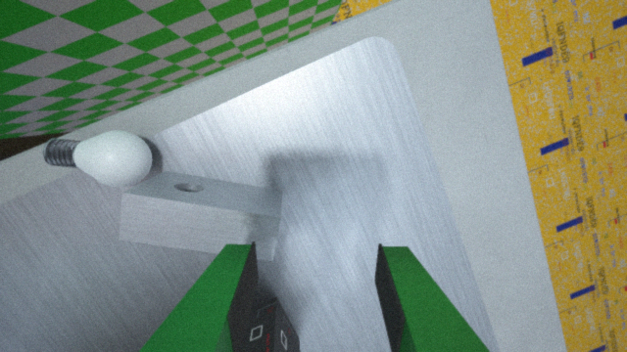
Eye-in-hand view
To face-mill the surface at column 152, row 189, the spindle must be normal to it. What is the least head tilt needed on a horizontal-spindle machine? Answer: Approx. 0°
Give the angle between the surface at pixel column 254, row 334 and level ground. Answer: Approx. 90°
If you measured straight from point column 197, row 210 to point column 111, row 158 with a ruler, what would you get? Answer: Approx. 4.9 cm
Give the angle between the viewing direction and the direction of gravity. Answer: Approx. 14°
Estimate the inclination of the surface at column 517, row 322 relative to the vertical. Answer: Approx. 90°
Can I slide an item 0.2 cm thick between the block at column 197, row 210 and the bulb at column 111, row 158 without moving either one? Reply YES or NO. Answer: YES
